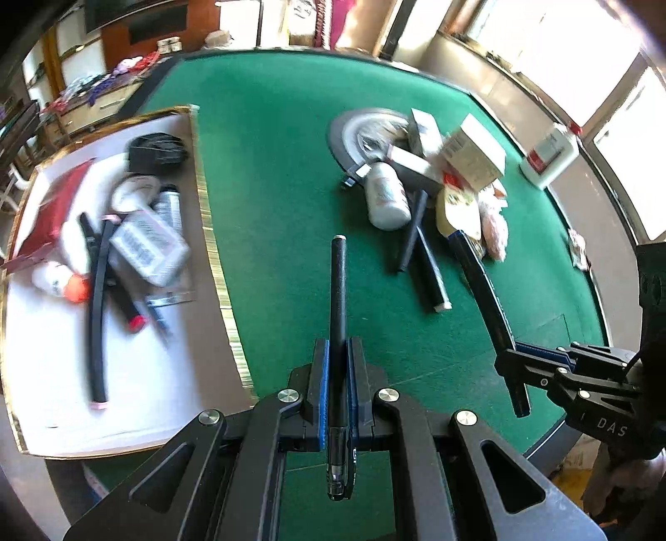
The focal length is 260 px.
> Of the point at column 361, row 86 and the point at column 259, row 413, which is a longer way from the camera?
The point at column 361, row 86
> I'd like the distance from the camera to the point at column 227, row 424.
Around 0.068 m
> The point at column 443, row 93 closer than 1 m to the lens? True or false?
True
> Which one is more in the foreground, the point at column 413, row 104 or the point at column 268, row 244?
The point at column 268, row 244
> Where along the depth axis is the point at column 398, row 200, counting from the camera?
Around 0.277 m
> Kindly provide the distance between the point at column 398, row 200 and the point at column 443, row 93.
Around 0.641 m
